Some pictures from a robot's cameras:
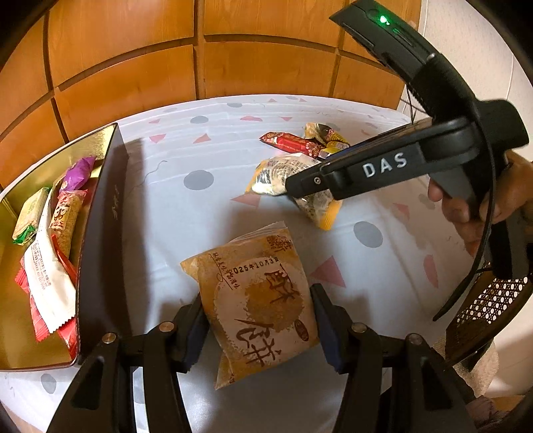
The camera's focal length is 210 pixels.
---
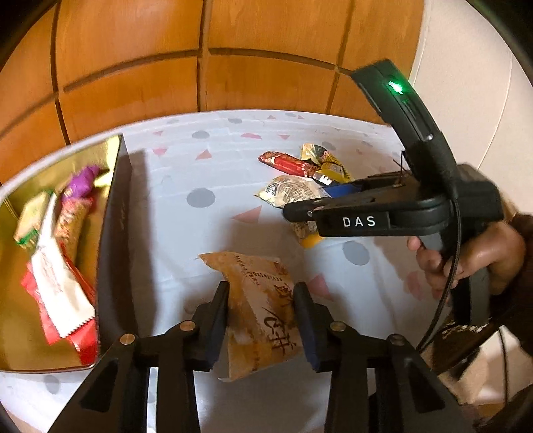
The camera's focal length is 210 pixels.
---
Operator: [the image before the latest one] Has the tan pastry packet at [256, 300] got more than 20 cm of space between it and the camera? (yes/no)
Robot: No.
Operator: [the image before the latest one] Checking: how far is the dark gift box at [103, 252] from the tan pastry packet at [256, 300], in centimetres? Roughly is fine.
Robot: 10
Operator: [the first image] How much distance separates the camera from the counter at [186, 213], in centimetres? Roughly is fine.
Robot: 17
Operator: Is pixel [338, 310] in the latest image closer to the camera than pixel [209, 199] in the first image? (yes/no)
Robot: Yes.
